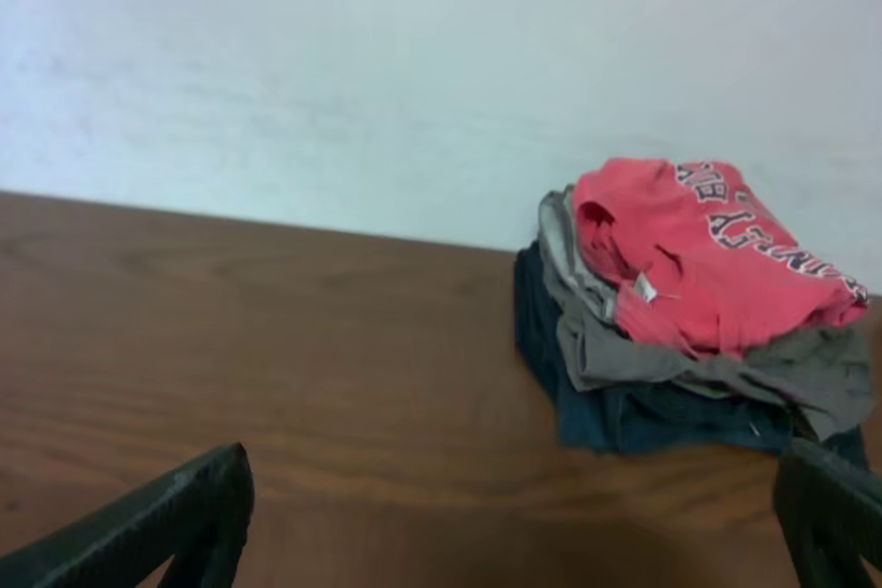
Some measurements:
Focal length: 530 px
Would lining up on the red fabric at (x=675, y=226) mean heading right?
Yes.
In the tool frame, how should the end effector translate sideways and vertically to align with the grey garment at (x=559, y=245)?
Move the gripper 4.3 cm right and 9.4 cm down.
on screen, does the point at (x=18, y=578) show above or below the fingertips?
The point at (x=18, y=578) appears below the fingertips in the picture.
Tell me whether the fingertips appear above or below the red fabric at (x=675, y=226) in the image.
The fingertips appear below the red fabric at (x=675, y=226) in the image.
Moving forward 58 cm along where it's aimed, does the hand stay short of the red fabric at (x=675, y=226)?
No.
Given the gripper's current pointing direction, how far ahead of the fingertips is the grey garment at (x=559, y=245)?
39.1 cm from the fingertips.
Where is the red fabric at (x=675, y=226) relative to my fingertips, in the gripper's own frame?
In the end effector's frame, the offset from the fingertips to the red fabric at (x=675, y=226) is 13.4 cm right, 6.1 cm down and 34.9 cm forward.
